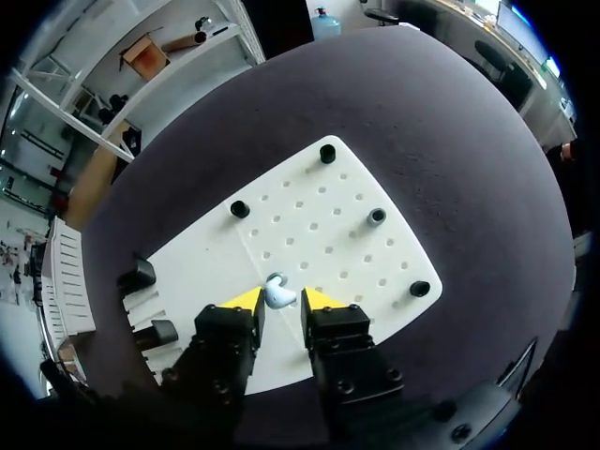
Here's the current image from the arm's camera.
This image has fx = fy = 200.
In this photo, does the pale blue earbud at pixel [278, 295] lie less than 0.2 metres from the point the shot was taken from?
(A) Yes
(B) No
(A)
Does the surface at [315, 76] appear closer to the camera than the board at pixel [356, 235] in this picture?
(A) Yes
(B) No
(B)
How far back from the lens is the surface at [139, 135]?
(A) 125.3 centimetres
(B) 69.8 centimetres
(A)
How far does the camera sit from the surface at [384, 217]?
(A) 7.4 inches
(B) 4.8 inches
(B)
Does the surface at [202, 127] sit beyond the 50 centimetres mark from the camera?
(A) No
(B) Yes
(A)
